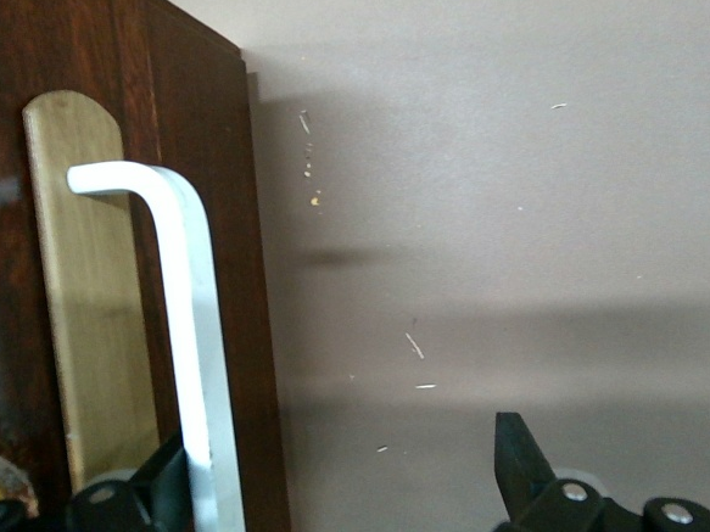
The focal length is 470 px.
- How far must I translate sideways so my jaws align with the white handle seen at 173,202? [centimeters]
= 4.5 left
